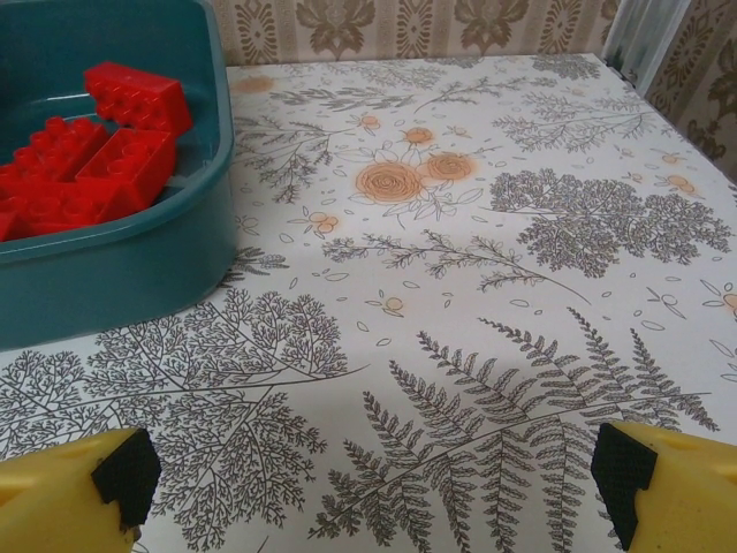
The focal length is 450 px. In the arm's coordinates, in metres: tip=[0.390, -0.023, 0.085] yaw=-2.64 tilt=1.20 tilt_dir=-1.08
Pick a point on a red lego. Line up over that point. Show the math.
Red lego: at (142, 100)
Spot straight below the gripper: (374, 537)
Offset right in the image ≈ -0.141 m
Offset up in the image ≈ 0.232 m
Image right, in the arm's axes = (cos(yaw), sin(yaw)) = (cos(-2.64), sin(-2.64)) = (-0.877, -0.481)
Image up, in the arm's axes = (-sin(yaw), cos(yaw)) = (0.481, -0.877)
Move = offset right × image right + offset up × image up = -0.141 × (-0.877, -0.481) + 0.232 × (0.481, -0.877) = (0.235, -0.136) m
New position = tip + move = (0.390, -0.023) + (0.235, -0.136) = (0.625, -0.159) m
Distance to move = √(0.235² + (-0.136)²) = 0.272 m
Already lined up (within 0.02 m)? 0.272 ≥ 0.02, so no
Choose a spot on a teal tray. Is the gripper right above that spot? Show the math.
Teal tray: at (134, 270)
Spot straight below the gripper: (374, 537)
Offset right in the image ≈ -0.092 m
Offset up in the image ≈ 0.084 m
Image right, in the arm's axes = (cos(yaw), sin(yaw)) = (cos(-2.64), sin(-2.64)) = (-0.877, -0.481)
Image up, in the arm's axes = (-sin(yaw), cos(yaw)) = (0.481, -0.877)
Move = offset right × image right + offset up × image up = -0.092 × (-0.877, -0.481) + 0.084 × (0.481, -0.877) = (0.121, -0.029) m
New position = tip + move = (0.390, -0.023) + (0.121, -0.029) = (0.511, -0.052) m
Distance to move = √(0.121² + (-0.029)²) = 0.124 m
Lined up (within 0.02 m)? 0.124 ≥ 0.02, so no
